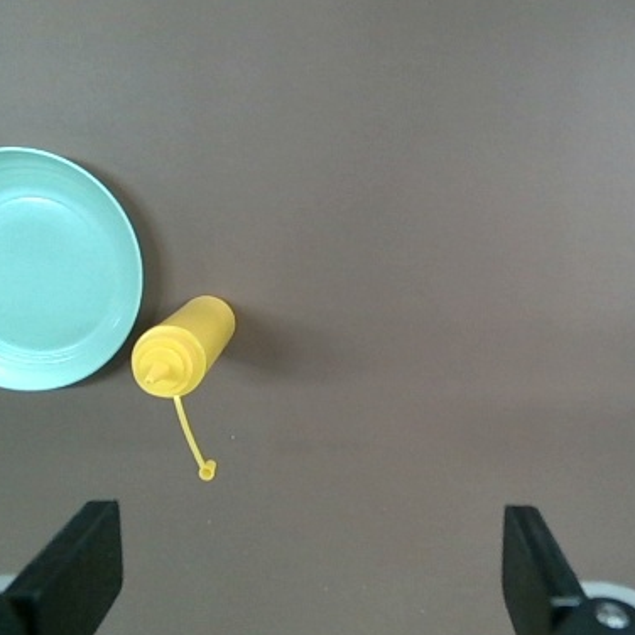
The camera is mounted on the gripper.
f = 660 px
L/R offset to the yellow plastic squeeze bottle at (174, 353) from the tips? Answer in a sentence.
The left/right gap between the gripper fingers and the yellow plastic squeeze bottle at (174, 353) measures 4.1 in left.
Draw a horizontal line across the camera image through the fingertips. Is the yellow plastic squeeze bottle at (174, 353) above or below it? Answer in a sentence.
In the camera image, the yellow plastic squeeze bottle at (174, 353) is above the fingertips.
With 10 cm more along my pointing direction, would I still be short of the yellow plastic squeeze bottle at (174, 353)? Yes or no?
yes
